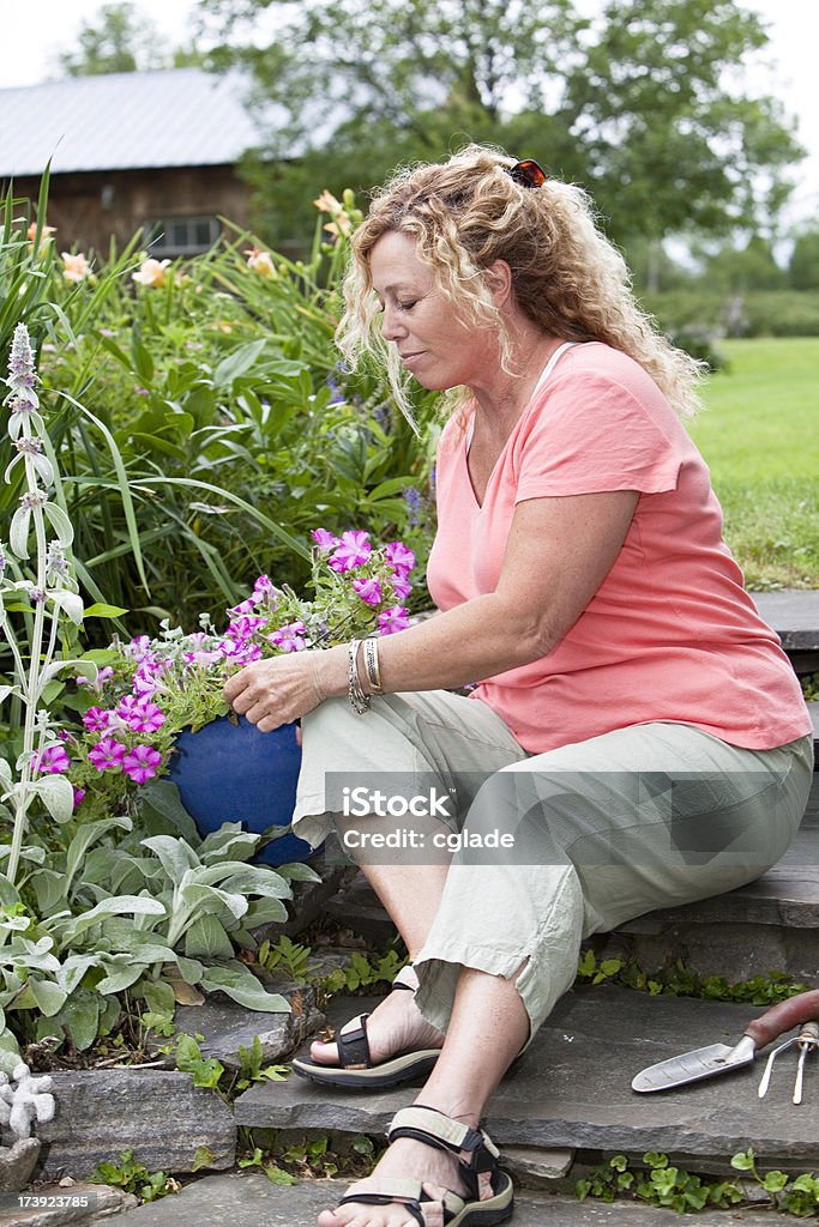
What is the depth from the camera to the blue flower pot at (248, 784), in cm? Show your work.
Edges: (256, 728), (256, 862)
True size across the view ≈ 20.5 cm
Apparent size = 862 - 728 = 134 px
Focal length ≈ 1380 px
Depth = focal length · true size / apparent size = 1380 · 20.5 / 134 = 211.1 cm
